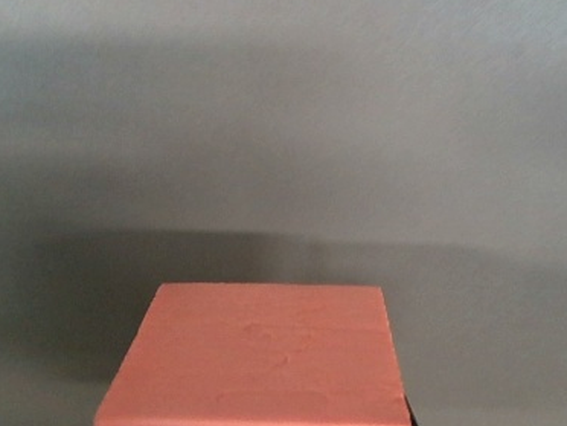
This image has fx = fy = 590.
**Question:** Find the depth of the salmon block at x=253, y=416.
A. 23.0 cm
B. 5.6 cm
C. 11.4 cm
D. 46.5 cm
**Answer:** C. 11.4 cm

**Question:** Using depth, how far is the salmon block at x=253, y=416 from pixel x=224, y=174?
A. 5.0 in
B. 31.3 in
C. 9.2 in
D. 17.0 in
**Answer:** A. 5.0 in

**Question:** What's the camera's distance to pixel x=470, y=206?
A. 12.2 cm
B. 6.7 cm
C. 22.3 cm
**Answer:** C. 22.3 cm

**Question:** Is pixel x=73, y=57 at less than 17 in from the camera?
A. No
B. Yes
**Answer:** B. Yes

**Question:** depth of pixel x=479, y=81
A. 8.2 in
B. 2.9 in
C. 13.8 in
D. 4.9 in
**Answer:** A. 8.2 in

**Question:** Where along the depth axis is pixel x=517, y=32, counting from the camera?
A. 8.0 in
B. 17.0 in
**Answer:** A. 8.0 in

